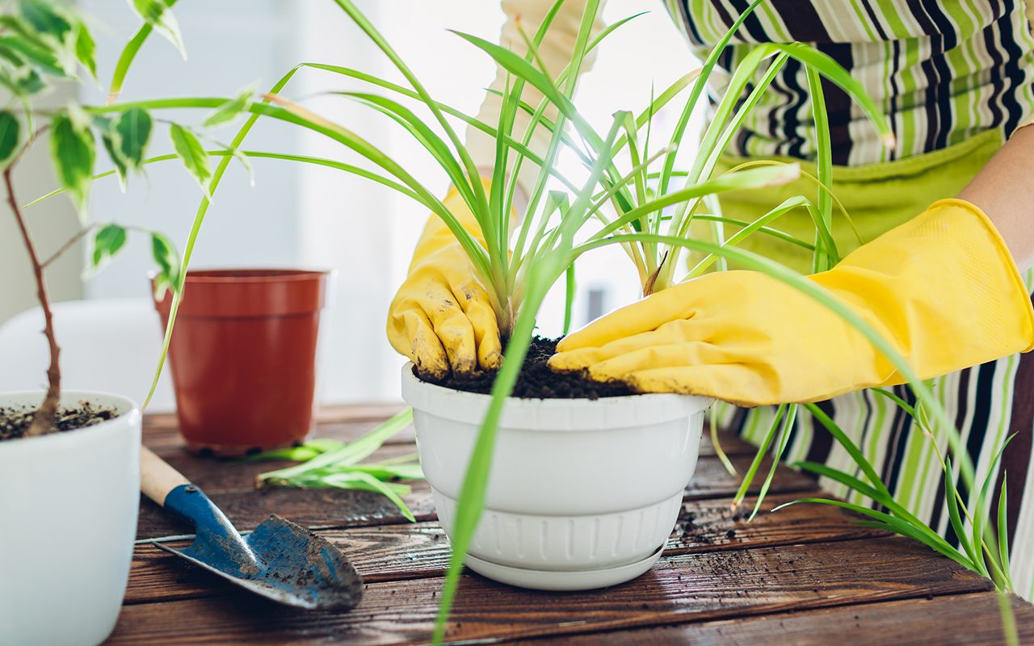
Estimate the camera's range to the garden trowel @ (258, 552). In inches, please. Looks like 27.8 inches.
If you stretched a string from the white pot rim @ (548, 408) straight to the yellow rubber glove @ (443, 304), how long would it be (inches)? Roughly 6.4 inches.
What's the biggest dimension of the white pot rim @ (548, 408) (inches)? It comes to about 7.3 inches.
